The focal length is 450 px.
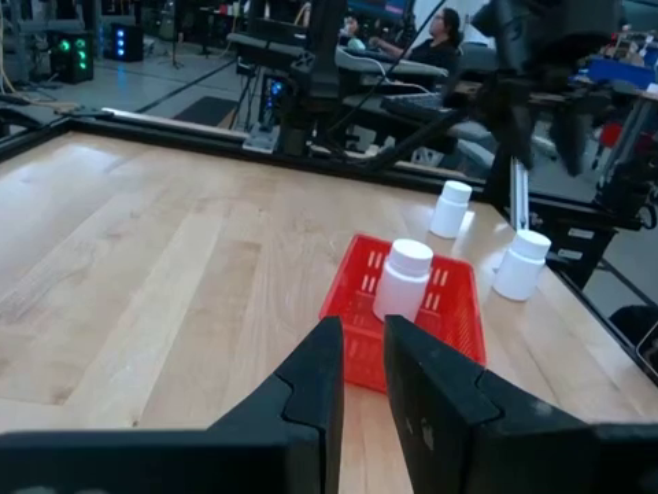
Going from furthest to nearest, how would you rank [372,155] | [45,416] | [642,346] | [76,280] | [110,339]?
[372,155]
[642,346]
[76,280]
[110,339]
[45,416]

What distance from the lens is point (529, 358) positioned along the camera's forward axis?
387mm

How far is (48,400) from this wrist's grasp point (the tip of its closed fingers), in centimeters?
23.3

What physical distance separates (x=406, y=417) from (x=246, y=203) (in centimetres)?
49.6

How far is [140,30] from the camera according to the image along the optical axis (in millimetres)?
4412

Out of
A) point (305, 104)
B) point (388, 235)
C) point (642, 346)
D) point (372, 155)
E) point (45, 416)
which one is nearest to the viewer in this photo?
point (45, 416)

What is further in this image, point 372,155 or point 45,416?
point 372,155

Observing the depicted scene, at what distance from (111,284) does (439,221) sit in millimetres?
400

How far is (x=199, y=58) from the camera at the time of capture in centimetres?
480.6

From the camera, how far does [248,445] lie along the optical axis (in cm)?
3.5

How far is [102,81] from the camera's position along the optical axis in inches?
147.28

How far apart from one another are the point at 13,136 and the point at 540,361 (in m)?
0.68

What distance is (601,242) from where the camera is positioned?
795 mm

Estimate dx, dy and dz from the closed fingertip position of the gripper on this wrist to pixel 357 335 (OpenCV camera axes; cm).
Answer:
(1.1, 3.9, 18.7)

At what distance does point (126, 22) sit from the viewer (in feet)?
14.29

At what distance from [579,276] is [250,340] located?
70.8 cm

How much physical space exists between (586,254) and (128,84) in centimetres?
400.9

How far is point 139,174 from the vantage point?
0.57m

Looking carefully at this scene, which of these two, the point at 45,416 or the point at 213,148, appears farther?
the point at 213,148

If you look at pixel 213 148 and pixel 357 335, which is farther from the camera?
pixel 213 148

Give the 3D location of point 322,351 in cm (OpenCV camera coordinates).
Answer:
(-0.1, 2.0, 8.3)

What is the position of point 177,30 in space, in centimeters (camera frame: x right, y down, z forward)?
(-159.9, -227.6, 463.3)

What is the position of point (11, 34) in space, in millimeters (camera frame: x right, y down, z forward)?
(-2439, -1628, 3333)

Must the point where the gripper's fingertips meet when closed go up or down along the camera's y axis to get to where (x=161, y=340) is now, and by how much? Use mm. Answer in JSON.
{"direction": "down", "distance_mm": 47}

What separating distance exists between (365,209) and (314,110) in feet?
0.64

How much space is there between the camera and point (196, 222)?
0.49m

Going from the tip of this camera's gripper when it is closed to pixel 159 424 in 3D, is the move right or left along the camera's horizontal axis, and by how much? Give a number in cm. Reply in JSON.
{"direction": "left", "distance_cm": 10.6}
